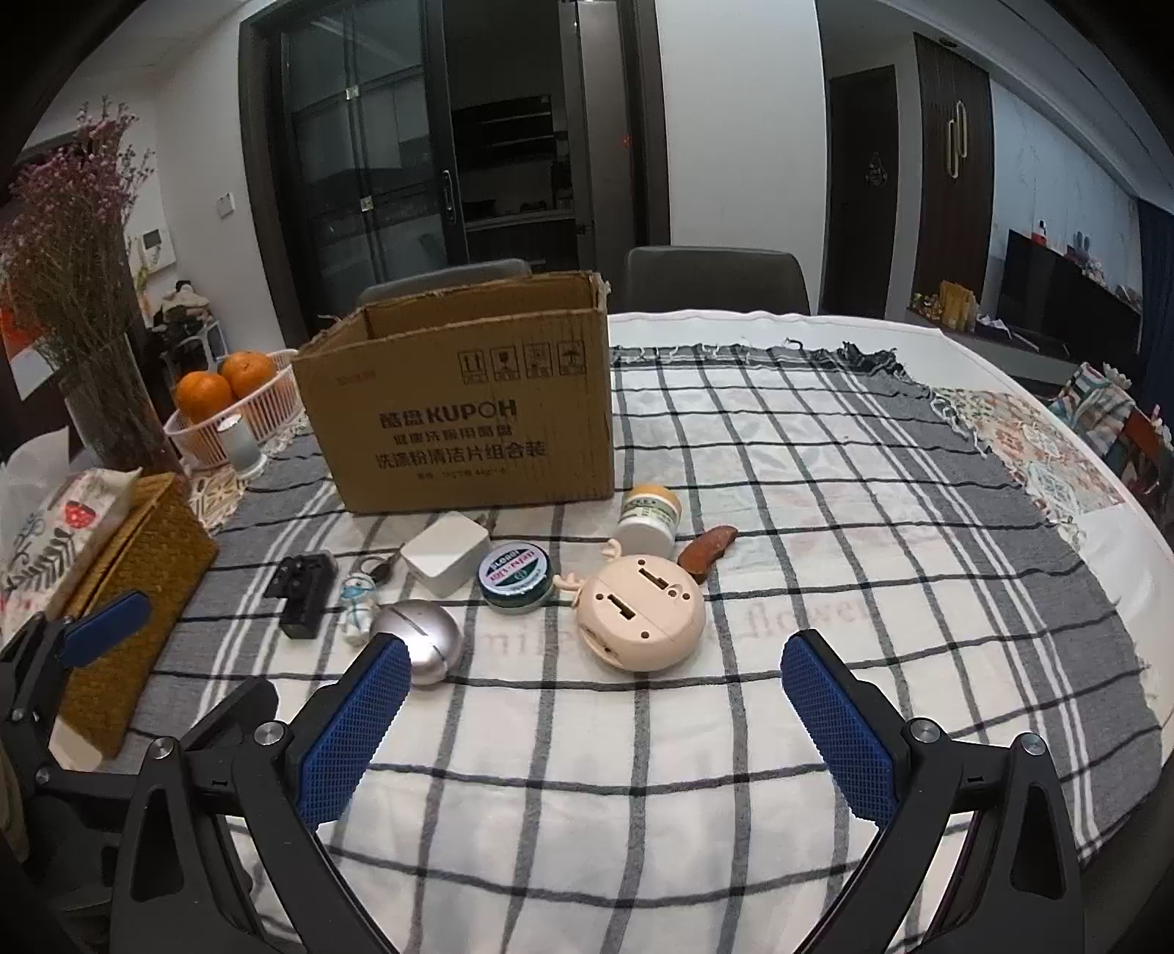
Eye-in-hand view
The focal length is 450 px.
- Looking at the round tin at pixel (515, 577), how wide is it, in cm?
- That'd be about 4.7 centimeters.
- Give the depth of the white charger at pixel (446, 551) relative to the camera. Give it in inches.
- 11.4 inches, roughly.
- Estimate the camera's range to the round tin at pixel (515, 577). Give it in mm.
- Roughly 273 millimeters from the viewpoint.
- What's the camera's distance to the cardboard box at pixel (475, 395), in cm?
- It's 28.1 centimeters away.
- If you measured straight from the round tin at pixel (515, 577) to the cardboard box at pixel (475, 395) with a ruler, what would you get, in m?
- I get 0.119 meters.
